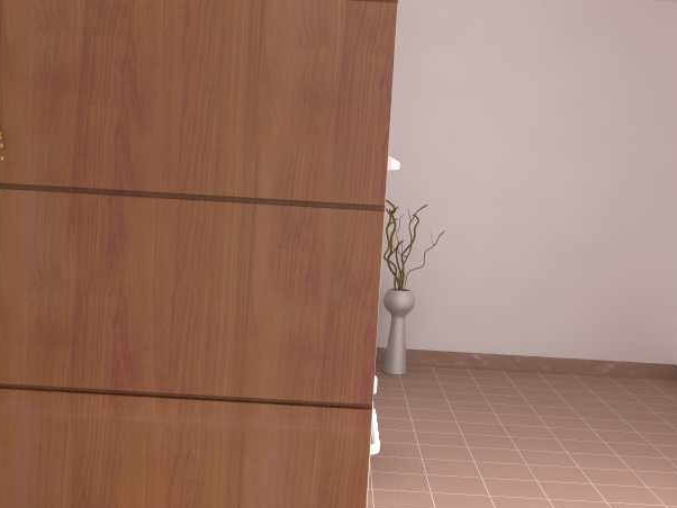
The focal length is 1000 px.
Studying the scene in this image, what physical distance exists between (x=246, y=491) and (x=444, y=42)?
5021mm

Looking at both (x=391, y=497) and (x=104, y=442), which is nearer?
(x=104, y=442)

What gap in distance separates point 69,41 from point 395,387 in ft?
14.1

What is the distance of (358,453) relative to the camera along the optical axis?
200cm

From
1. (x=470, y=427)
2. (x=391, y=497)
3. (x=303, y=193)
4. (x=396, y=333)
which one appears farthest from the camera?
(x=396, y=333)

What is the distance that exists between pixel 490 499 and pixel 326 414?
2164 millimetres

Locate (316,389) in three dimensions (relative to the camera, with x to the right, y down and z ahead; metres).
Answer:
(-0.04, 0.27, 1.99)

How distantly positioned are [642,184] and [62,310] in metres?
5.36

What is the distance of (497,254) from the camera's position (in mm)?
6696

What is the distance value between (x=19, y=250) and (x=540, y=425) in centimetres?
378

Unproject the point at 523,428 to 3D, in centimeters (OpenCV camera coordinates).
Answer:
(96, 91, 513)

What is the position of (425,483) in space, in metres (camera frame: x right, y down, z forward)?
(0.36, 0.96, 4.11)

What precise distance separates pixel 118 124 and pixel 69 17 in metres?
0.22

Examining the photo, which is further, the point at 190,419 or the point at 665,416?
the point at 665,416

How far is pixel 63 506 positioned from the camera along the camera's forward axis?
2.02 metres

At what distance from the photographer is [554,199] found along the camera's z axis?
6663mm

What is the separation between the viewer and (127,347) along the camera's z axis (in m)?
1.99

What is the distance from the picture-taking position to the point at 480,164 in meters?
6.65

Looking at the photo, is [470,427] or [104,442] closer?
[104,442]

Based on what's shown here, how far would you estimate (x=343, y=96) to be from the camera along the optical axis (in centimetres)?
195

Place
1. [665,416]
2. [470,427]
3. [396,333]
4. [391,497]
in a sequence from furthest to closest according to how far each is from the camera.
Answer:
[396,333] → [665,416] → [470,427] → [391,497]

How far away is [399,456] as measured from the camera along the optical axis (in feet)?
14.7

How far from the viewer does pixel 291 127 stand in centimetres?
195
